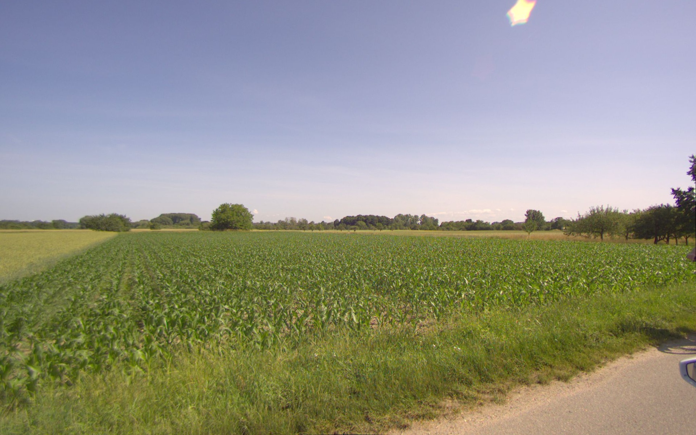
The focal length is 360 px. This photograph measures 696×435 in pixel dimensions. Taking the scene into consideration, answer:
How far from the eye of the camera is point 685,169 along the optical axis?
154 feet

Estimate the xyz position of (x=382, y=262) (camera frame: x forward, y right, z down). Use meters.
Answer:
(16.75, 1.47, 1.93)

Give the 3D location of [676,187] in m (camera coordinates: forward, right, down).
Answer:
(47.07, 42.99, -4.08)

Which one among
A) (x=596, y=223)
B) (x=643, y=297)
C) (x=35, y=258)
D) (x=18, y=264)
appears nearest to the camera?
(x=643, y=297)

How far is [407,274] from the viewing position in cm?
1254

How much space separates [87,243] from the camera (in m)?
40.5

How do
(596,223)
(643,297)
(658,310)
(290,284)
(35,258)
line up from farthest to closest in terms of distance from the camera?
(596,223), (35,258), (290,284), (643,297), (658,310)

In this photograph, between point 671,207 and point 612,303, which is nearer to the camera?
point 612,303

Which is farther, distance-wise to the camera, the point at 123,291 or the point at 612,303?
the point at 123,291

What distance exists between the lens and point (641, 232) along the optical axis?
4663 cm

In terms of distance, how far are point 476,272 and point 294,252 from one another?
15.3m

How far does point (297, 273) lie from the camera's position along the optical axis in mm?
14146

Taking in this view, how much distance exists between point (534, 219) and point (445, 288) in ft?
215

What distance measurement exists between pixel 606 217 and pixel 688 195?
9210 millimetres

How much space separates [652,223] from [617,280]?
48434mm

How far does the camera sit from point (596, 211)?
53407 millimetres

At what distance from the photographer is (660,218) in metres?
46.4

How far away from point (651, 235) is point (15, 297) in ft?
207

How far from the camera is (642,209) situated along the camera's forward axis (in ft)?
162

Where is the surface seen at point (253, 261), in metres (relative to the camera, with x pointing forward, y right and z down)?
(18.93, -5.17, 2.13)

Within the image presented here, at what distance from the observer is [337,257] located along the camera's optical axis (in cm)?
2184

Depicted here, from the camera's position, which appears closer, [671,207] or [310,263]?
[310,263]

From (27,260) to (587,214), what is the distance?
65.4 metres
